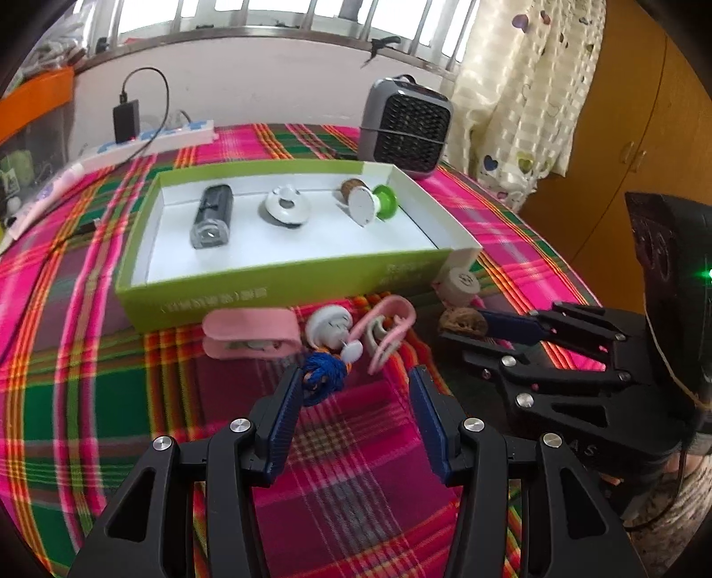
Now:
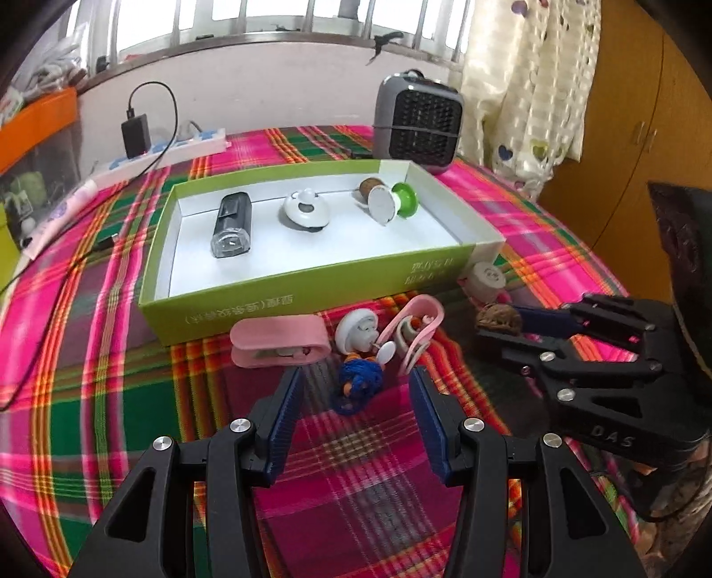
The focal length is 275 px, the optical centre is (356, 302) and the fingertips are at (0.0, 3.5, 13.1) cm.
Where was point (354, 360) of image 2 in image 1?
[318, 355]
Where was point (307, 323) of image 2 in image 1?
[280, 317]
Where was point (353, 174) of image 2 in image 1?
[336, 174]
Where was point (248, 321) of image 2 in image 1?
[221, 312]
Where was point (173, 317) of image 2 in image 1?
[148, 305]
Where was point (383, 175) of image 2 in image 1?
[366, 177]
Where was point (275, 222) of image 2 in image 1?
[255, 216]
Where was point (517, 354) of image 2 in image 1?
[478, 357]
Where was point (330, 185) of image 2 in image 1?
[312, 183]
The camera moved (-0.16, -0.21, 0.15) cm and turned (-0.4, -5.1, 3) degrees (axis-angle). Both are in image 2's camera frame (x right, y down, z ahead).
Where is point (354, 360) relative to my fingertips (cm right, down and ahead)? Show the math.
Match in image 1: (318, 355)
Lens distortion: small
Corrected for the turn = (318, 355) rotated by (0.4, 5.1, -3) degrees = (345, 354)
Disparity in x = 345 - 354 = -9 px, too small to triangulate
Estimated depth: about 12.1 cm
Right of the camera = (x - centre x) * depth / focal length = (354 - 356) * 12.1 / 275 = -0.1 cm
Down from the camera = (y - centre y) * depth / focal length = (360 - 302) * 12.1 / 275 = 2.6 cm
Offset = (right, down, depth) - fingertips = (-0.1, 2.6, 12.1) - (0.0, 3.5, 13.1) = (-0.1, -0.9, -1.0) cm
Would the fingertips close on that exact spot? maybe
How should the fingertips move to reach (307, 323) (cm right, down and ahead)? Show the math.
Match in image 1: (280, 317)
Lens distortion: small
Corrected for the turn = (280, 317) rotated by (0.4, 5.1, -3) degrees = (307, 318)
Disparity in y = 318 - 323 = -5 px, too small to triangulate
Estimated depth: about 12.9 cm
Right of the camera = (x - centre x) * depth / focal length = (307 - 356) * 12.9 / 275 = -2.3 cm
Down from the camera = (y - centre y) * depth / focal length = (323 - 302) * 12.9 / 275 = 1.0 cm
Offset = (right, down, depth) - fingertips = (-2.3, 1.0, 12.9) - (0.0, 3.5, 13.1) = (-2.3, -2.5, -0.2) cm
Would the fingertips close on that exact spot? no
